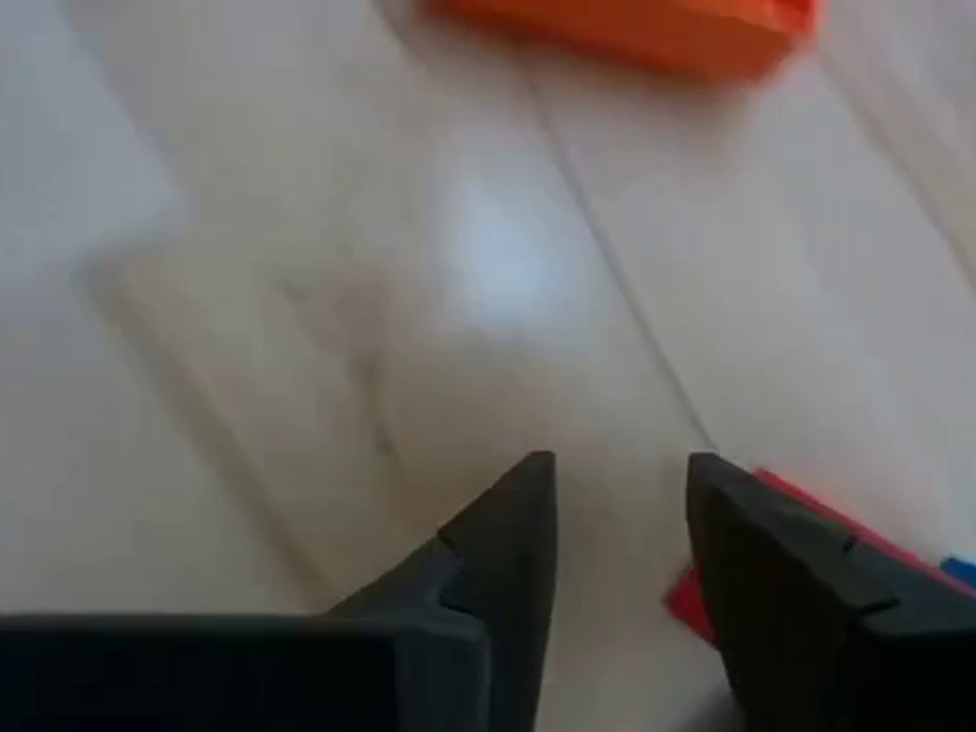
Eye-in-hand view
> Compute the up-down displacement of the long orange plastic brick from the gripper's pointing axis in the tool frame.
68 millimeters up
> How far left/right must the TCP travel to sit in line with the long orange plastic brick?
12 millimeters right
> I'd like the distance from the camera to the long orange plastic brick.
106 millimeters
